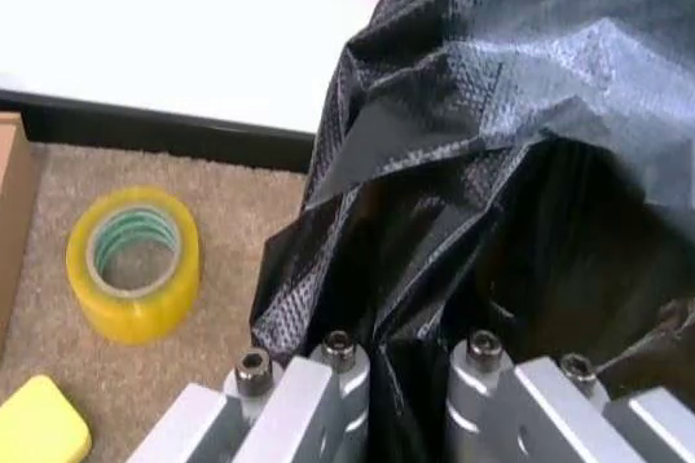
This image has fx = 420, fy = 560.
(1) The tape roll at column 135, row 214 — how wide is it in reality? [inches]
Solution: 4.8 inches
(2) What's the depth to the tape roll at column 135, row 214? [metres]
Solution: 0.440 metres
